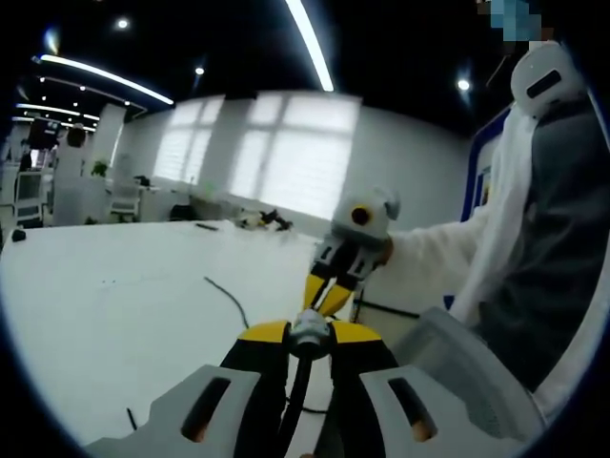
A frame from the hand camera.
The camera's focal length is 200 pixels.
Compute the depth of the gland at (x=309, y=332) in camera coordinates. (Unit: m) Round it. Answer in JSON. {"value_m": 0.09}
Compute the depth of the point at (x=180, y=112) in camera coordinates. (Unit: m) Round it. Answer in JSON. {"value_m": 2.95}
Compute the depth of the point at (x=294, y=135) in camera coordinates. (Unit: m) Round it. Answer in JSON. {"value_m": 2.50}
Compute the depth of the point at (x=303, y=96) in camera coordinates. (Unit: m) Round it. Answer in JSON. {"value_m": 2.42}
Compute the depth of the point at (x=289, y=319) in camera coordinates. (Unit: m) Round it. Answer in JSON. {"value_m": 0.52}
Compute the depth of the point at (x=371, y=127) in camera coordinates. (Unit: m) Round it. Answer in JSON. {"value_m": 2.24}
